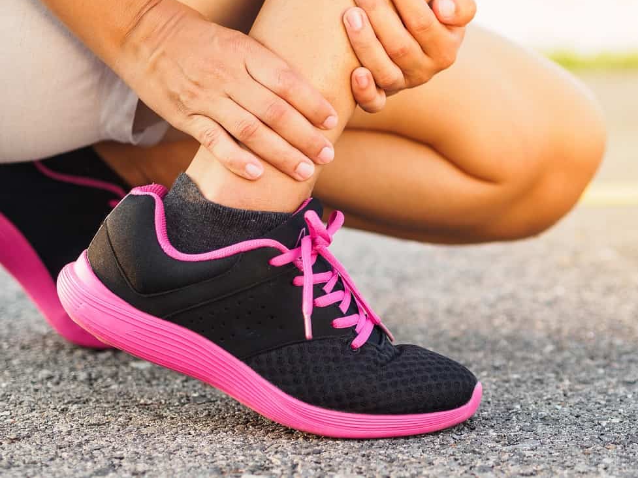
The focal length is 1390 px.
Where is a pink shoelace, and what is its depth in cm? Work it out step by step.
Location: (328, 279)
Endpoints: (305, 212), (362, 345)
Span in the image = sqrt((362 - 305)^2 + (345 - 212)^2) = 145 px
True span: about 8.8 cm
Depth = focal length * true span / span in the image = 1390 * 8.8 / 145 = 84.4 cm
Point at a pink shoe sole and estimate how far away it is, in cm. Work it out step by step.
Location: (226, 365)
Endpoints: (60, 299), (462, 422)
Span in the image = sqrt((462 - 60)^2 + (422 - 299)^2) = 420 px
True span: about 25.0 cm
Depth = focal length * true span / span in the image = 1390 * 25.0 / 420 = 82.7 cm
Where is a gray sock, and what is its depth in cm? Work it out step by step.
Location: (210, 220)
Endpoints: (166, 213), (282, 223)
Span in the image = sqrt((282 - 166)^2 + (223 - 213)^2) = 116 px
True span: about 7.0 cm
Depth = focal length * true span / span in the image = 1390 * 7.0 / 116 = 83.9 cm
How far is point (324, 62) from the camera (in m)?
0.835
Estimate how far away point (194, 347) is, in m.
0.830
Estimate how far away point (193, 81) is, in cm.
83.8
